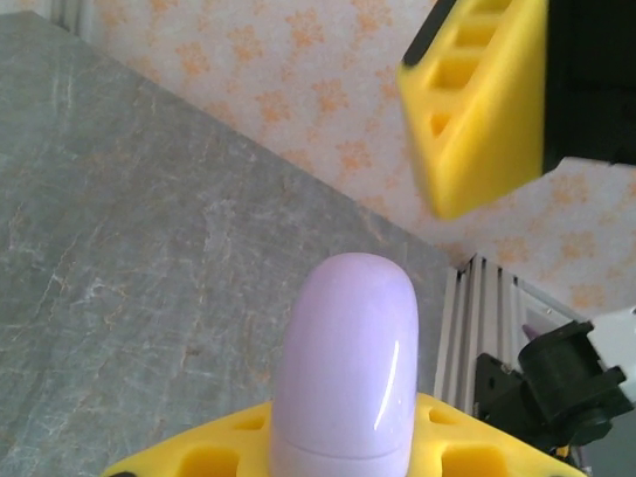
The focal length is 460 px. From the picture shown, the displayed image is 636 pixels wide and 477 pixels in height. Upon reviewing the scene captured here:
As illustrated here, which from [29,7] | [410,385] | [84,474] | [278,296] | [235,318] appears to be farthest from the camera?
[29,7]

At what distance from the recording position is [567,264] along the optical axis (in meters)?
0.685

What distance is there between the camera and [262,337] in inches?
17.06

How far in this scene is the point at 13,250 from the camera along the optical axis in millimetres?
390

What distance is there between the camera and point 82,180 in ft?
1.576

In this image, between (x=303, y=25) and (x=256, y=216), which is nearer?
(x=256, y=216)

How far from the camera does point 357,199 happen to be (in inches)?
29.07

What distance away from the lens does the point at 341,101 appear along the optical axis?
0.668 m

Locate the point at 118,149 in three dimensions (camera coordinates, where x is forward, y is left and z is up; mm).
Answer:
(540, 230, 103)

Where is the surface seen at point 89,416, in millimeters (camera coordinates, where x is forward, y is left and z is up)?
(321, 160, -125)

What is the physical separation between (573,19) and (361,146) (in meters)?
0.568

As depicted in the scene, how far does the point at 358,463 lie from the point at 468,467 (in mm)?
24

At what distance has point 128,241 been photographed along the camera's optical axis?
0.448 meters

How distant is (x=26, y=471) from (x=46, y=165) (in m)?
0.304

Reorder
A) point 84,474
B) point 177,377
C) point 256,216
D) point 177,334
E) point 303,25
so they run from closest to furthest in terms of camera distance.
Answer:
point 84,474, point 177,377, point 177,334, point 256,216, point 303,25

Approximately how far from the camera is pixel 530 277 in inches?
28.12

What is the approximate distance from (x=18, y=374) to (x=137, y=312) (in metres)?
0.097

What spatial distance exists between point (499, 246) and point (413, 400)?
0.694 m

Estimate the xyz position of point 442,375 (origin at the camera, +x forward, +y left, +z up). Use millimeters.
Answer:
(501, -138, -153)

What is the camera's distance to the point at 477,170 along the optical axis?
10.5cm

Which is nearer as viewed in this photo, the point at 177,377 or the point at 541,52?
the point at 541,52

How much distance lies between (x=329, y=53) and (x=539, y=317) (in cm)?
48.9

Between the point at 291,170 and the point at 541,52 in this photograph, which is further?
the point at 291,170
